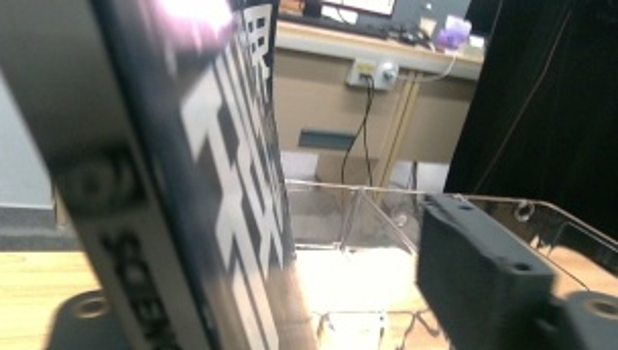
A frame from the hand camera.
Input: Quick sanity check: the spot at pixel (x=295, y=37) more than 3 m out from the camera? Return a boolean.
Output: false
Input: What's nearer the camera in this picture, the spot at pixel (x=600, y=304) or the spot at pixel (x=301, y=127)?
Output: spot at pixel (x=600, y=304)
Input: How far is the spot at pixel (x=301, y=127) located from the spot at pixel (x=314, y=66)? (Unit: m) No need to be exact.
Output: 0.2
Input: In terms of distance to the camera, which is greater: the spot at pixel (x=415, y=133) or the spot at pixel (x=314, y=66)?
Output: spot at pixel (x=415, y=133)
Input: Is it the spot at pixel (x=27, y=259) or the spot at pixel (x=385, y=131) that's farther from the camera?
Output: spot at pixel (x=385, y=131)
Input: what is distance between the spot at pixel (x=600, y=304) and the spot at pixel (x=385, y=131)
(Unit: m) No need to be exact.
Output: 1.6
